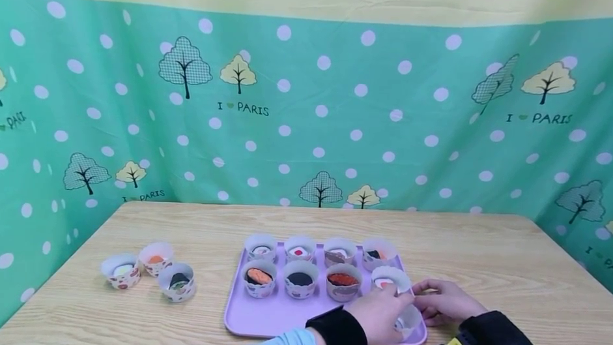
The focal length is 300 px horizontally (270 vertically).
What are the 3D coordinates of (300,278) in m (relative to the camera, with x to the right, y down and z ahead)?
(-0.010, 0.204, 0.511)

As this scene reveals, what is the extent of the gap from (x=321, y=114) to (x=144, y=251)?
46.4cm

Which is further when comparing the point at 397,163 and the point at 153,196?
the point at 153,196

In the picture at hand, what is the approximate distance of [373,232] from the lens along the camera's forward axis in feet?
2.156

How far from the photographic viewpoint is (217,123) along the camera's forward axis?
66.2 cm

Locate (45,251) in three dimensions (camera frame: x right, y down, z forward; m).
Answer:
(-0.470, 0.156, 0.497)

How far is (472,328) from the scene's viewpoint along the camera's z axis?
1.274ft

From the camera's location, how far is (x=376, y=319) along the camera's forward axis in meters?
0.356

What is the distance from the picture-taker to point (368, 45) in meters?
0.608

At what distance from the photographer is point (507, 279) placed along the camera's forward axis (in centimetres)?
56.8

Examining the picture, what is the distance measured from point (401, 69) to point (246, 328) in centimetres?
58.2

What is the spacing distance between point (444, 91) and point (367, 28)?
0.660ft

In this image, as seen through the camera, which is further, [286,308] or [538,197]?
[538,197]

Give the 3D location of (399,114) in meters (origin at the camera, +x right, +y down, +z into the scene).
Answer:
(0.191, -0.132, 0.664)

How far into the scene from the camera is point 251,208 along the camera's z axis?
0.741 m

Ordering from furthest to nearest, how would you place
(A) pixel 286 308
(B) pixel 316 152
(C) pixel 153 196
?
1. (C) pixel 153 196
2. (B) pixel 316 152
3. (A) pixel 286 308

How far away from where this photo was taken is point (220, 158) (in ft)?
2.302

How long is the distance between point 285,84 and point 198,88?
0.184 metres

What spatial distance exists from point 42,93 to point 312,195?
599 millimetres

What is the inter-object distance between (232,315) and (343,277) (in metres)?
0.193

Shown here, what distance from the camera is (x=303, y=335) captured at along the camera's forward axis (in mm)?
322

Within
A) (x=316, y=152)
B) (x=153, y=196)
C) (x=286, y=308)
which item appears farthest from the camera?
(x=153, y=196)
